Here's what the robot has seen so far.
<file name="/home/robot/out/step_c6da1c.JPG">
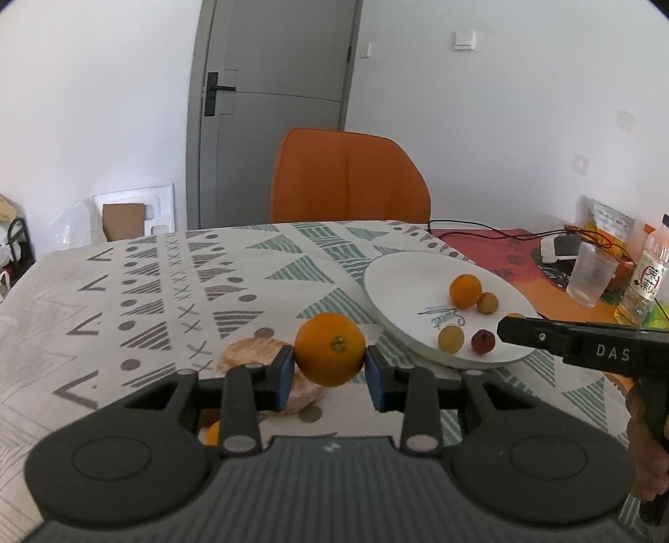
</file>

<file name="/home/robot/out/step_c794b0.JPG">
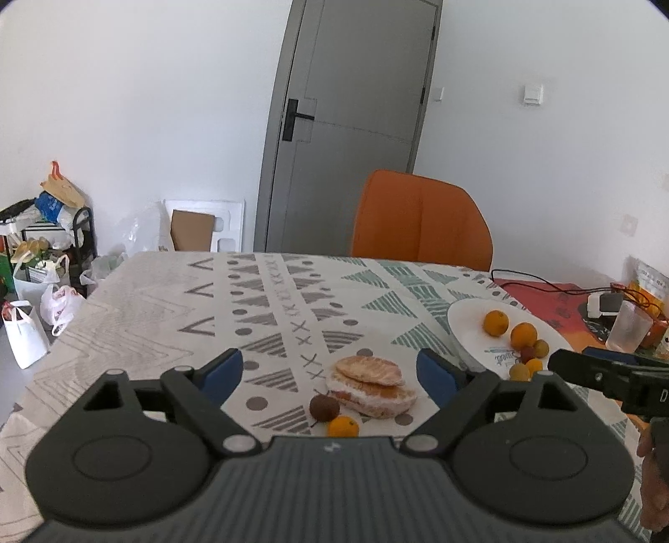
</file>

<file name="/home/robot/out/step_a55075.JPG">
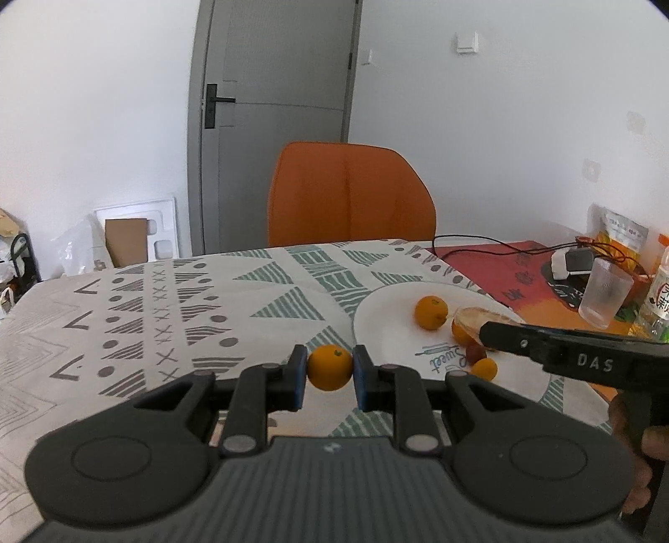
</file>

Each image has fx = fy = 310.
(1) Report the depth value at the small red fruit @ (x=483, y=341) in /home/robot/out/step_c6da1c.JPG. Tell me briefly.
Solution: Roughly 27.1 centimeters from the viewpoint.
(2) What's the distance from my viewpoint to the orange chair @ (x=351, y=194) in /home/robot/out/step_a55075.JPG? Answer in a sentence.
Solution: The depth is 80.2 centimeters.
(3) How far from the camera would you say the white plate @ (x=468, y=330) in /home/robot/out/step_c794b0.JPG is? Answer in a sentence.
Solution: The camera is 38.5 centimeters from the white plate @ (x=468, y=330) in /home/robot/out/step_c794b0.JPG.
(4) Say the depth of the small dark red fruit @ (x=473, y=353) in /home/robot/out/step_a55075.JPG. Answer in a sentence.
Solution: It's roughly 28.1 centimeters from the lens.
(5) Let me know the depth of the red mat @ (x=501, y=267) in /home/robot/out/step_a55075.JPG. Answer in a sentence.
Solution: That's 54.7 centimeters.
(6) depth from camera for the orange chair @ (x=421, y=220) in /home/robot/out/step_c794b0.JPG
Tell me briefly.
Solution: Around 88.6 centimeters.
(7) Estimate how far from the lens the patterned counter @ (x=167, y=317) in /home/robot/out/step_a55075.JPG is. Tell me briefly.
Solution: 30.8 centimeters from the camera.
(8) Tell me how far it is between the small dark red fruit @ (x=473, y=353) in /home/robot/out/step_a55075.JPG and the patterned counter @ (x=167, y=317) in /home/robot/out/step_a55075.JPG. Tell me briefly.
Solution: Estimated: 32.3 centimeters.
